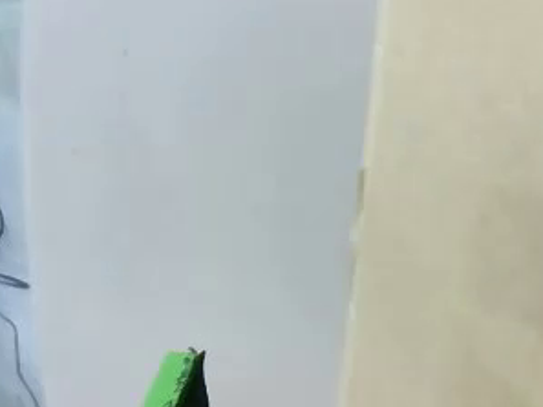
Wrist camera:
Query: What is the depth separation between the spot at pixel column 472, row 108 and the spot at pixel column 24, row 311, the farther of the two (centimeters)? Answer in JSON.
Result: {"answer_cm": 207.1}
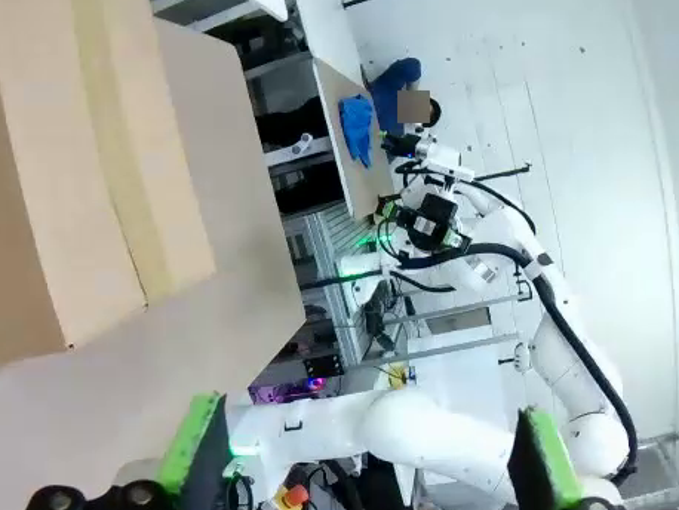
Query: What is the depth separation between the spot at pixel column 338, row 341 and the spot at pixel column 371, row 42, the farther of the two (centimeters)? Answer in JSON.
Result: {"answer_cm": 144.4}
